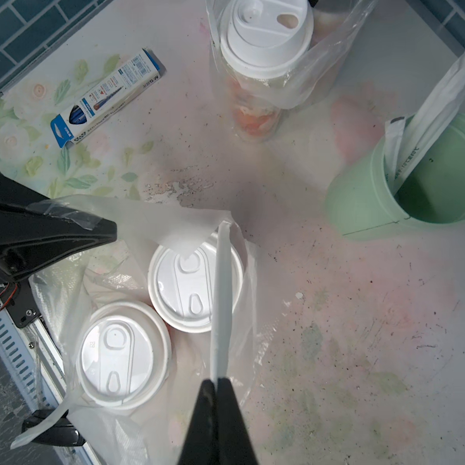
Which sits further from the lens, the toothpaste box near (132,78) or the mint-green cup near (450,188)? The toothpaste box
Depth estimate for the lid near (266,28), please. 24.2 centimetres
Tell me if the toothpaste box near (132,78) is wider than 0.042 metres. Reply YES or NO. YES
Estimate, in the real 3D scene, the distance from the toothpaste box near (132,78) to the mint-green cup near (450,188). 46.8 centimetres
